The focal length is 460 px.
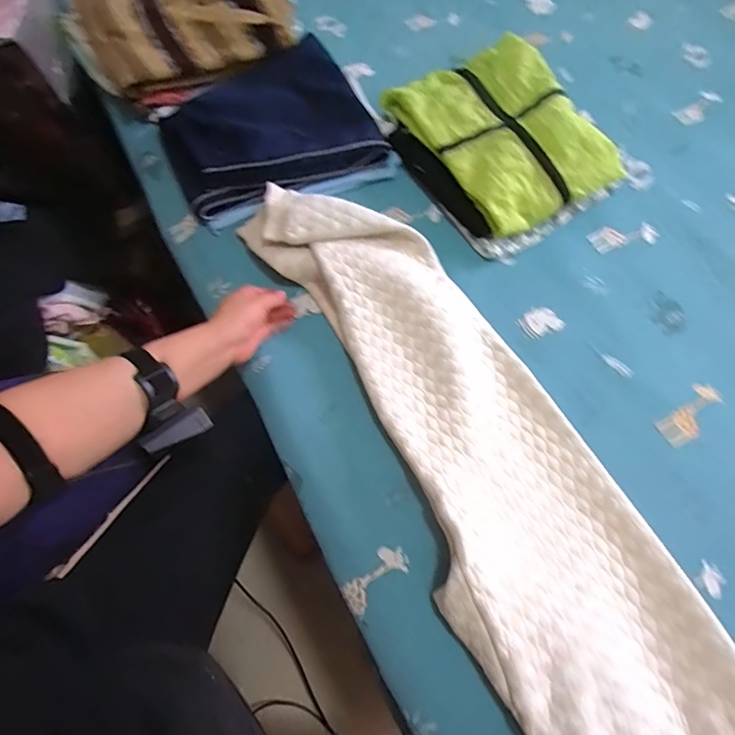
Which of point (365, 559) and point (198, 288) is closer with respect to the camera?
point (365, 559)

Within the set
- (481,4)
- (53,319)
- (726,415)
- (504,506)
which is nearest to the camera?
(504,506)

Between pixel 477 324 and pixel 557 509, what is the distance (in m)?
0.24

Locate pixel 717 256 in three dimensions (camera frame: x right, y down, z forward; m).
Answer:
(0.495, -0.157, 0.651)

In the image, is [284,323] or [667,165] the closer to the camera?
[284,323]

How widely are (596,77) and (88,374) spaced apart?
0.91m

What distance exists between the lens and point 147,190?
0.71 meters

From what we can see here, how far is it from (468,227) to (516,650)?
516 mm

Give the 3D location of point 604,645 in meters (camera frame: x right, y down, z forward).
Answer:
(0.219, 0.257, 0.426)

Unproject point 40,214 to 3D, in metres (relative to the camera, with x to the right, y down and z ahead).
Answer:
(-0.485, -0.228, 0.683)

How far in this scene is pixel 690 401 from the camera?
1.833 feet

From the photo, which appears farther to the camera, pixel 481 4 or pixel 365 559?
pixel 481 4

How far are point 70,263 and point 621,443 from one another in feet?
2.61

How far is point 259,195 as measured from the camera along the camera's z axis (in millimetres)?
657

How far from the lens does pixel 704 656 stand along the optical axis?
1.408 ft

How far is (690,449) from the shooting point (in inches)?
21.01

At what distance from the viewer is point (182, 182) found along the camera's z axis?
66.3 cm

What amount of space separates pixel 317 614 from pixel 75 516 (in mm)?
645

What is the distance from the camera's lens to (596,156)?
63.2 centimetres

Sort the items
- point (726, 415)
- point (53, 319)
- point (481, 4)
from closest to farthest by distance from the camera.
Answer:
1. point (726, 415)
2. point (53, 319)
3. point (481, 4)

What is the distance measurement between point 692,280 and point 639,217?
0.12m

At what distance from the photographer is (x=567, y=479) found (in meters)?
0.51

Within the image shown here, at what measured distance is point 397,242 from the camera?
62.2cm
